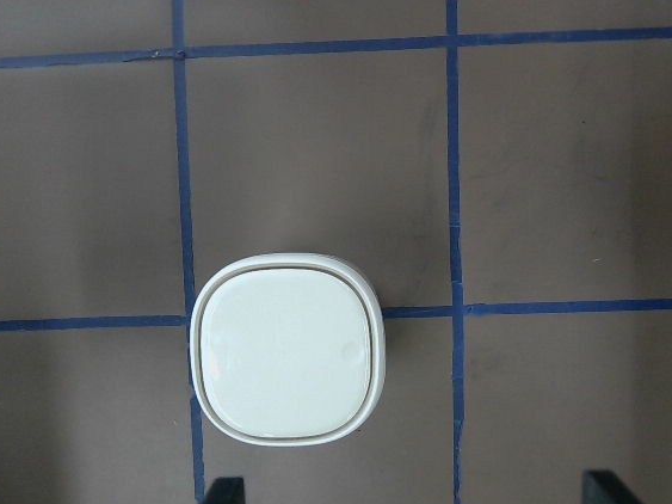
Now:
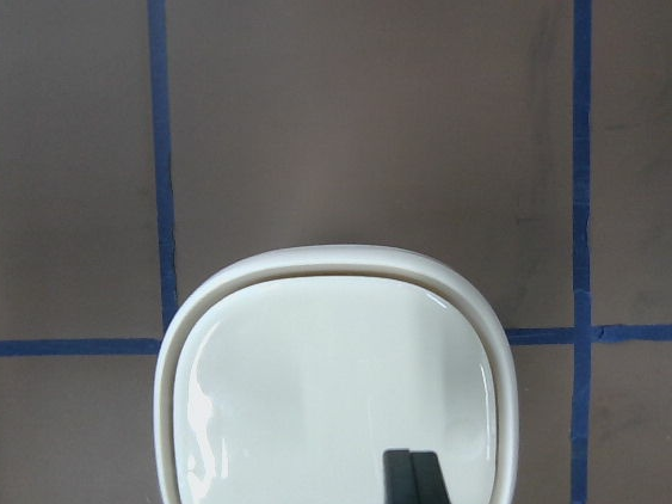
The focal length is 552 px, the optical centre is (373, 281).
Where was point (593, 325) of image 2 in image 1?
[465, 304]
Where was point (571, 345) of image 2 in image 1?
[450, 317]
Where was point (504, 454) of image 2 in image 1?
[375, 363]
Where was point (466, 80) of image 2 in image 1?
[379, 147]
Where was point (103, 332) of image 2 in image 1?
[145, 311]
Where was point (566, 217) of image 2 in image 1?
[445, 234]
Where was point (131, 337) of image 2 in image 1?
[163, 314]
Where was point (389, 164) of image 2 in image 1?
[331, 201]
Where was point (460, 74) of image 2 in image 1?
[375, 144]
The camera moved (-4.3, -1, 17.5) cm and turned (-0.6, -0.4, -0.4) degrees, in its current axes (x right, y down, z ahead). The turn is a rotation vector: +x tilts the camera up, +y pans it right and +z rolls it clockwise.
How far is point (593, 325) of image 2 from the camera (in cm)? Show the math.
Same point in image 1: (465, 304)
Lens distortion: small
Corrected for the turn = (465, 304) rotated by (0.6, 0.4, 0.4) degrees = (469, 299)
Disparity in x = 469 - 593 = -124 px
Pixels from centre = 469 - 373 = 96 px
Depth = (focal length * move right - pixels from centre * move ahead) / disparity = (552 * (-4.3) - 96 * 17.5) / (-124) = (-2373.6 - 1680) / (-124) = -4053.6 / (-124) = 32.7 cm
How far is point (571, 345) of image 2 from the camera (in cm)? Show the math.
Same point in image 1: (450, 317)
Lens distortion: small
Corrected for the turn = (450, 317) rotated by (0.6, 0.4, 0.4) degrees = (454, 312)
Disparity in x = 454 - 571 = -117 px
Pixels from centre = 454 - 373 = 81 px
Depth = (focal length * move right - pixels from centre * move ahead) / disparity = (552 * (-4.3) - 81 * 17.5) / (-117) = (-2373.6 - 1417.5) / (-117) = -3791.1 / (-117) = 32.4 cm
